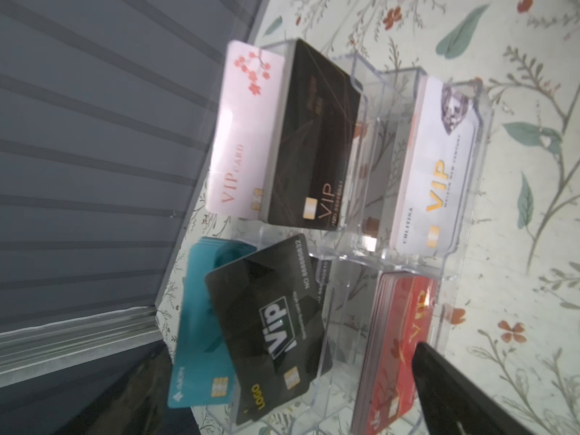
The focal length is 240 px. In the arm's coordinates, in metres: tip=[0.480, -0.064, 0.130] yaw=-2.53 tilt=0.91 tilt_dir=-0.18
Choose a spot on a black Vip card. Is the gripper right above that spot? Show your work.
Black Vip card: at (264, 293)
Going straight down, the gripper lands at: (390, 309)
Gap right in the picture: about -0.028 m
Gap up in the picture: about 0.019 m
Picture right, in the arm's axes = (cos(yaw), sin(yaw)) = (cos(-2.53), sin(-2.53)) = (-0.819, -0.574)
Picture up, in the arm's axes = (-sin(yaw), cos(yaw)) = (0.574, -0.819)
Move = gap right * picture right + gap up * picture up = -0.028 * (-0.819, -0.574) + 0.019 * (0.574, -0.819) = (0.034, 0.001) m
New position = tip + move = (0.480, -0.064) + (0.034, 0.001) = (0.514, -0.063) m
Distance to move = sqrt(0.034^2 + 0.001^2) = 0.034 m
Lined up (within 0.02 m)? 0.034 >= 0.02, so no
